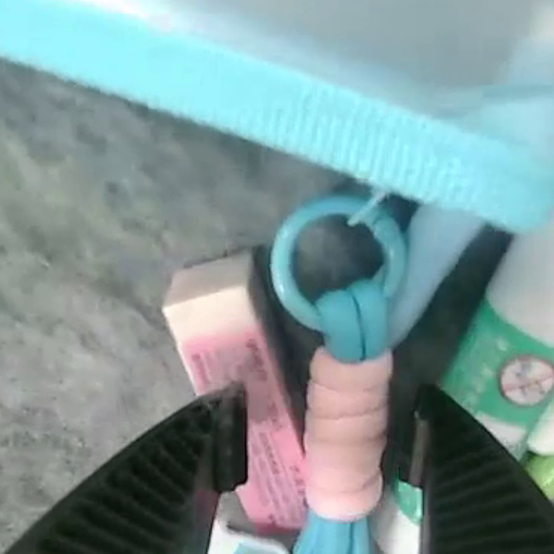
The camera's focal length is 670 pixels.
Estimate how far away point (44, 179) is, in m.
0.14
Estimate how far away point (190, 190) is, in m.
0.14
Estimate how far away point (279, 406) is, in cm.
13.3
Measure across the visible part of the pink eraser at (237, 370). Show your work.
Real size ≈ 6.2 cm
Endpoints: (201, 265), (292, 529)
Apparent size = √((292 − 201)² + (529 − 265)²) = 279 px
